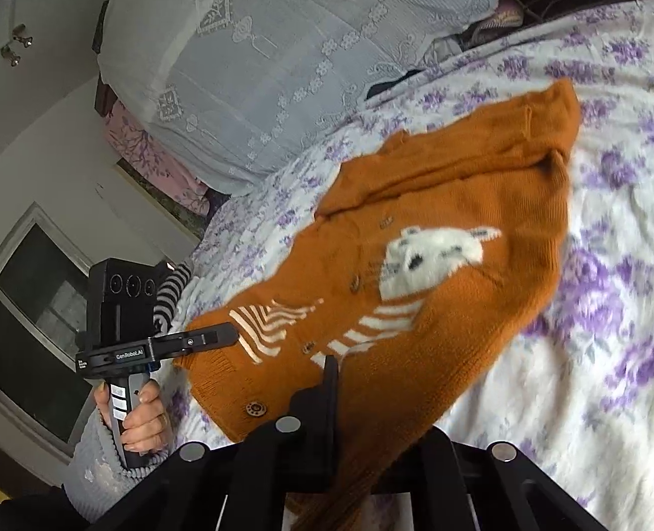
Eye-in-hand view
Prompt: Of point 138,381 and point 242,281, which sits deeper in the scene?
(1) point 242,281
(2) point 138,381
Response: 1

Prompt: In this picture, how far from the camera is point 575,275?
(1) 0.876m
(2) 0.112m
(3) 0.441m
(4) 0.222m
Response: 2

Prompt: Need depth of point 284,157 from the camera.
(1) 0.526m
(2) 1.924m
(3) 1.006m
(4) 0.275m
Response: 3

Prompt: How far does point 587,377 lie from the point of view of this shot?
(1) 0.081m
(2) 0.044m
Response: 1

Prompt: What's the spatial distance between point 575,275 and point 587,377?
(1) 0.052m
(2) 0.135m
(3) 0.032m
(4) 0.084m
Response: 1

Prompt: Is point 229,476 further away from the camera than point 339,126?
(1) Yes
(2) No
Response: 2

